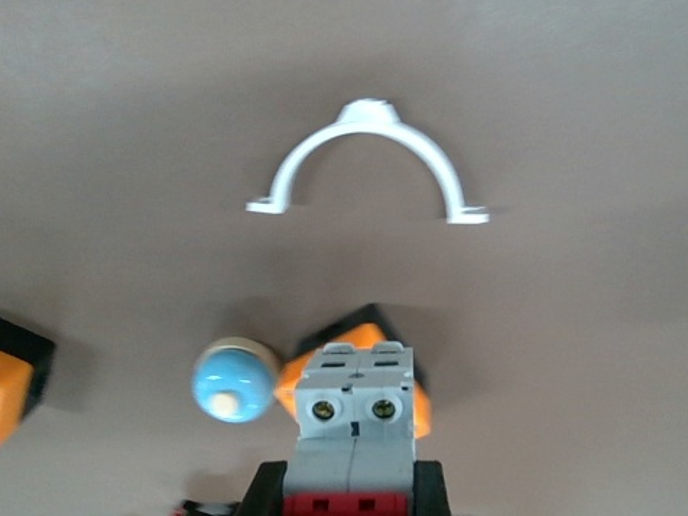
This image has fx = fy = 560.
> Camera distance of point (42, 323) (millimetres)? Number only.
456
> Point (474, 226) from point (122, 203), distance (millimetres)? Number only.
245
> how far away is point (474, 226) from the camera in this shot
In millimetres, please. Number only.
372
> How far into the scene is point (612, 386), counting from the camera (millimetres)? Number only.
400
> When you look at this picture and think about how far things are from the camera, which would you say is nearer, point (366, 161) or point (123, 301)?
point (366, 161)
